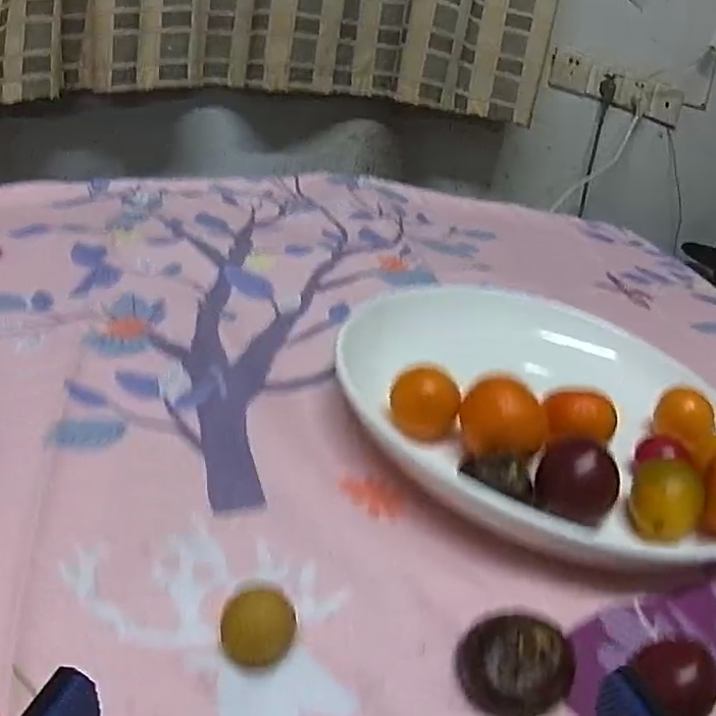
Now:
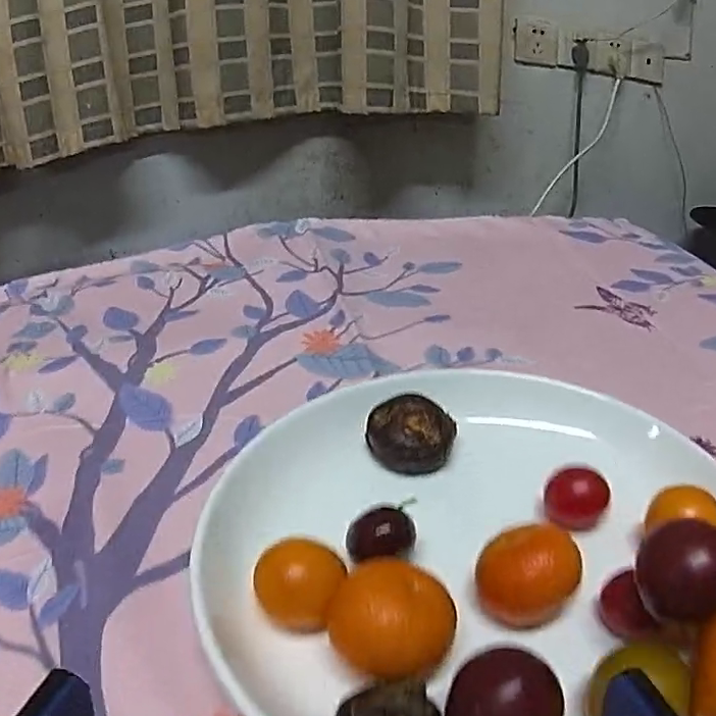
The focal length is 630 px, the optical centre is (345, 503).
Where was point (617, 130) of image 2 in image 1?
[628, 160]
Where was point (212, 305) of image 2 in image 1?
[293, 225]
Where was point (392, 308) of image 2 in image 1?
[444, 255]
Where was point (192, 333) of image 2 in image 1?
[281, 239]
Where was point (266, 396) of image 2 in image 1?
[352, 292]
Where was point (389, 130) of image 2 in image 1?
[427, 124]
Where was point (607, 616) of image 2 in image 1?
[634, 457]
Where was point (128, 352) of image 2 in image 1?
[226, 243]
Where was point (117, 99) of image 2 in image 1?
[195, 48]
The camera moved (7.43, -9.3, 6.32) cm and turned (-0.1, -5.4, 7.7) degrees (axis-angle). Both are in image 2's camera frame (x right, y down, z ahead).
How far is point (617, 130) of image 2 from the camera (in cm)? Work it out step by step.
In image 1: (628, 160)
Lens distortion: too large to triangulate
Depth: about 97.4 cm
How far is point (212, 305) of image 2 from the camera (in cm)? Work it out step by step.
In image 1: (293, 225)
Lens distortion: too large to triangulate
Depth: about 47.0 cm
